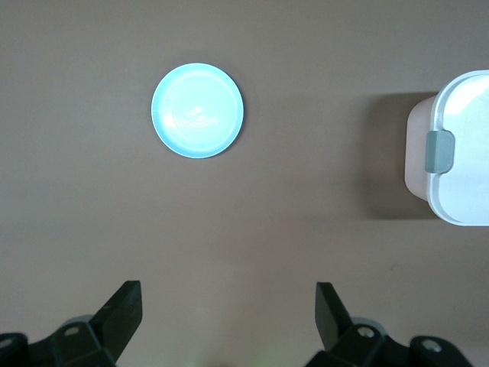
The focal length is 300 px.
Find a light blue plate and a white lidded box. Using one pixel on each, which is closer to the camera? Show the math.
Light blue plate: pixel (197, 111), depth ~ 59.8 cm
White lidded box: pixel (458, 146), depth ~ 44.2 cm
Compare the depths: 44.2 < 59.8
Answer: white lidded box
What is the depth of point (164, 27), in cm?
58.3
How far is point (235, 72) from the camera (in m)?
0.590
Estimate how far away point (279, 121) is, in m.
0.600
